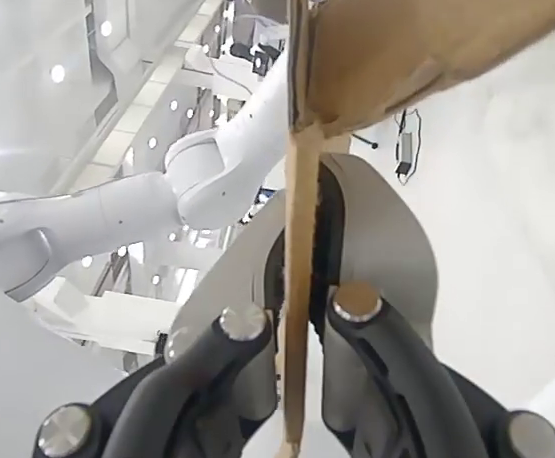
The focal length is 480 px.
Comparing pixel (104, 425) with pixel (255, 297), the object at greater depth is pixel (255, 297).
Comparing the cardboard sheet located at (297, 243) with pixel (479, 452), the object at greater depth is the cardboard sheet located at (297, 243).
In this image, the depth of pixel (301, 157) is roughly nine centimetres.
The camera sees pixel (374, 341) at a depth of eight centimetres.
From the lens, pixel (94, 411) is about eight centimetres away.
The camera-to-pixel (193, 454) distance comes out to eight centimetres.
